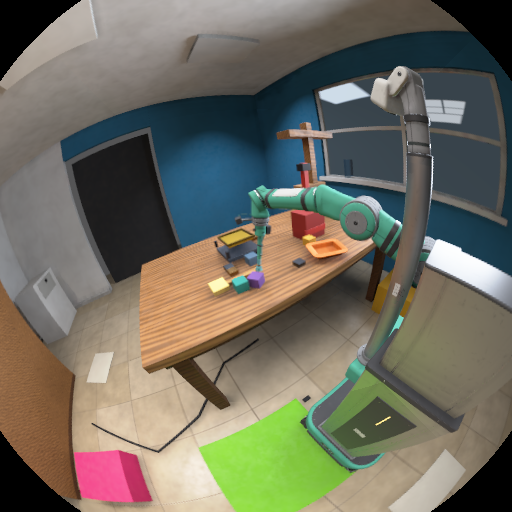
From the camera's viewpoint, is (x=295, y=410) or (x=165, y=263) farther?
(x=165, y=263)

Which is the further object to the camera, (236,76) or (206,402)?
(236,76)

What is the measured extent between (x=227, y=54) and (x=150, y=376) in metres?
3.117

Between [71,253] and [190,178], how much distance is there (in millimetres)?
2357

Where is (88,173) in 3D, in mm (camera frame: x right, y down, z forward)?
(-2635, -1298, 1887)

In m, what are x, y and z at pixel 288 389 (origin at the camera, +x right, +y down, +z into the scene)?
(0.220, 0.905, 1.029)

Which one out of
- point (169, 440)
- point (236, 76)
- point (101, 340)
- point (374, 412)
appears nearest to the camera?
point (374, 412)

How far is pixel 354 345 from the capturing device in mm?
1210

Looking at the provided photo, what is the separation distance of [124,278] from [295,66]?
4.284 m

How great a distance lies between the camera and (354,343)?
1.226m

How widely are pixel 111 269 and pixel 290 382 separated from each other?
324.3 centimetres

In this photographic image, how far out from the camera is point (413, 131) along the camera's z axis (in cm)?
17.6

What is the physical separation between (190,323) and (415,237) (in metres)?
0.778

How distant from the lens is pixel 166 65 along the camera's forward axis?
102.7 cm

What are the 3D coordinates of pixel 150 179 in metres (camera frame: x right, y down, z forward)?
(-1.699, -1.232, 2.502)

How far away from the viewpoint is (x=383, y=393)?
0.751 feet

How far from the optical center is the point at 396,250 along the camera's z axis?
351mm

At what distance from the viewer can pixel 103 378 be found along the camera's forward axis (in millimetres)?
1086

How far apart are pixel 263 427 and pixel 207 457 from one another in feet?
1.366

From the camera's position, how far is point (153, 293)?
92.3 centimetres

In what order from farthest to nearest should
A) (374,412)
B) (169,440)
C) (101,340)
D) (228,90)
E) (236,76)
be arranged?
1. (228,90)
2. (236,76)
3. (101,340)
4. (169,440)
5. (374,412)

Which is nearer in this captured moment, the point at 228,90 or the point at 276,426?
the point at 276,426

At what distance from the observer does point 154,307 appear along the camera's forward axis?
32.05 inches
